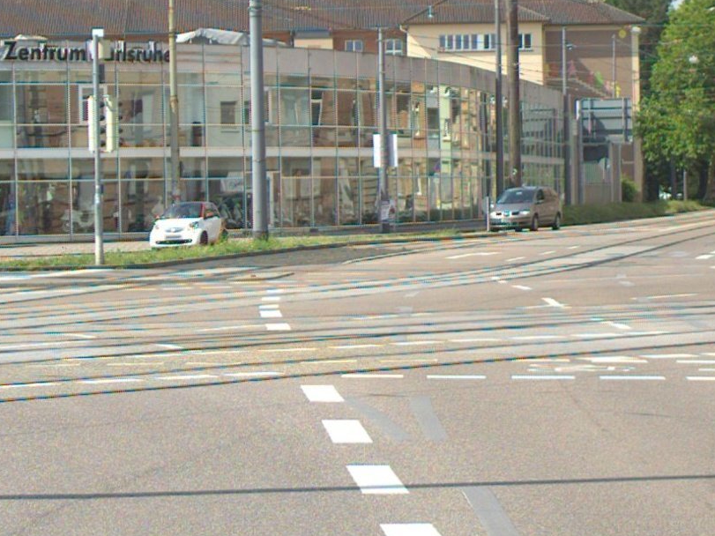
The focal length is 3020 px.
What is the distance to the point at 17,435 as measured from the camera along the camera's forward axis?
64.3ft

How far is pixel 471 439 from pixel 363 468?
213 centimetres

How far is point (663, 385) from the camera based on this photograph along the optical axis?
2392cm

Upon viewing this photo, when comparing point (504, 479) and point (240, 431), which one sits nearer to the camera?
point (504, 479)

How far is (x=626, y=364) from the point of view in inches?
1022

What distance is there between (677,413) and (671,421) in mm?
697

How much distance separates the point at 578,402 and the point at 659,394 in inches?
40.6

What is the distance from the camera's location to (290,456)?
1847cm

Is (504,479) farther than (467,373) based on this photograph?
No

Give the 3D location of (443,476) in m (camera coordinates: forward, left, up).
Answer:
(17.29, -0.48, -1.18)

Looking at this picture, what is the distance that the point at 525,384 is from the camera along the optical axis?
78.2 feet

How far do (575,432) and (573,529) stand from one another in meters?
5.29

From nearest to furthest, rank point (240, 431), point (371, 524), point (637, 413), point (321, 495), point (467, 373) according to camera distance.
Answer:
point (371, 524) < point (321, 495) < point (240, 431) < point (637, 413) < point (467, 373)

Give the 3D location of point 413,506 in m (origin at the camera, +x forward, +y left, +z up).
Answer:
(15.83, -0.29, -1.24)

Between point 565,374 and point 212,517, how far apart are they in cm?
1018

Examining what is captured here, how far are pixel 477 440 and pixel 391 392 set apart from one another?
3466 millimetres

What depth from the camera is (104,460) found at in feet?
59.2

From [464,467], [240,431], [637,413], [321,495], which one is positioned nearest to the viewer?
[321,495]

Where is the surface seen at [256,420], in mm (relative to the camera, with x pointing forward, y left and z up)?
(20528, 680, -1025)

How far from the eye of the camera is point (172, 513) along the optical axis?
15.4 m

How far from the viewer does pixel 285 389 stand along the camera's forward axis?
23.3m

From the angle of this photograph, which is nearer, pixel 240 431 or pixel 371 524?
pixel 371 524

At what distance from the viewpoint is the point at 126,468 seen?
17.5 meters
